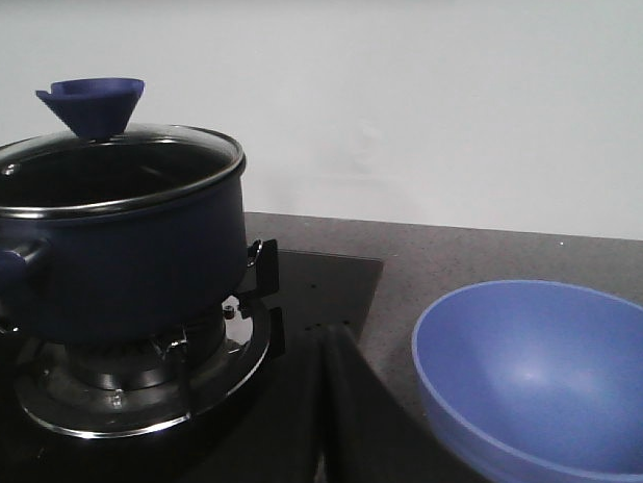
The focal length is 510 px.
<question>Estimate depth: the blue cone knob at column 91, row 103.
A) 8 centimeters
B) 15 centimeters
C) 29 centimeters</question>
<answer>C</answer>
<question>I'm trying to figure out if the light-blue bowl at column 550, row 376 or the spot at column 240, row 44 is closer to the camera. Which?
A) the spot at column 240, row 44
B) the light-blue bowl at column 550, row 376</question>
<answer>B</answer>
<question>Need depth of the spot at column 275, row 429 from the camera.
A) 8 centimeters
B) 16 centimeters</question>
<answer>A</answer>
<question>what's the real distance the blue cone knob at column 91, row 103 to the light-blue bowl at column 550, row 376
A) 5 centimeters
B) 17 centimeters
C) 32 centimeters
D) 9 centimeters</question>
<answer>C</answer>
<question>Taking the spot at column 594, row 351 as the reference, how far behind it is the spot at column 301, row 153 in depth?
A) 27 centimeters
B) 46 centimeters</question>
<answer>A</answer>
